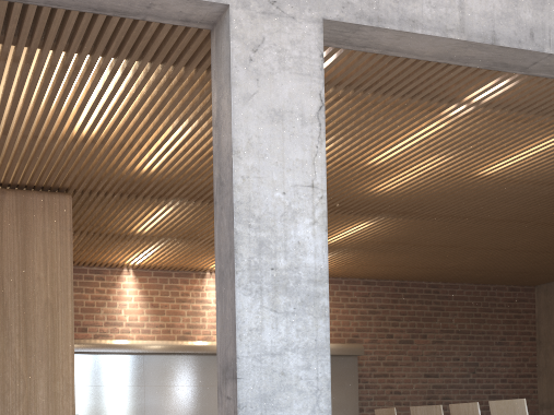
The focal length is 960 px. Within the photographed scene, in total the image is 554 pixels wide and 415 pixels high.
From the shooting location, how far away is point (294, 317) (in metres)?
5.02

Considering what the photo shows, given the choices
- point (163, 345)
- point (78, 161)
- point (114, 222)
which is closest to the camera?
point (78, 161)

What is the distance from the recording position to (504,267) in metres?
13.3

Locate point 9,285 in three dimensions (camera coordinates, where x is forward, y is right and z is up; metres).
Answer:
(8.35, -2.31, -0.67)

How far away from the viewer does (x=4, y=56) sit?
5.88 metres

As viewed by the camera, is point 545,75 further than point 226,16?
Yes

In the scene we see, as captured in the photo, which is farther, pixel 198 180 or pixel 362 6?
pixel 198 180

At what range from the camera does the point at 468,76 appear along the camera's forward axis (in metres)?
6.36

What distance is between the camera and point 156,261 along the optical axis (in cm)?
1249

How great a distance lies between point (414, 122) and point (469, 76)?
96cm

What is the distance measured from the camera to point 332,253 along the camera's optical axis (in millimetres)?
12114

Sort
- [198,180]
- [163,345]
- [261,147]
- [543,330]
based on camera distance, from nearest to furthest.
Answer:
[261,147]
[198,180]
[163,345]
[543,330]

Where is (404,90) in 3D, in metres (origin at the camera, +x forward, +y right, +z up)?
(6.54, 0.83, 0.74)

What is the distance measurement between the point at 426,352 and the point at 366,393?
1.19 m

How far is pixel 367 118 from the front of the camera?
7081 millimetres

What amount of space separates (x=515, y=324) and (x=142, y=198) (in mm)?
7716

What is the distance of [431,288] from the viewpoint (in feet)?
47.4

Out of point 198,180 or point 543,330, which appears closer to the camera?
point 198,180

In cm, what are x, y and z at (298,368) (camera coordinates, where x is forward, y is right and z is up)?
(496, 11, -83)

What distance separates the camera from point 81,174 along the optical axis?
329 inches

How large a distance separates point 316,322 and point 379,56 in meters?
1.79

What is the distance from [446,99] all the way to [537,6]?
94cm

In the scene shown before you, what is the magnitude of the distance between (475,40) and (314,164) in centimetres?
130
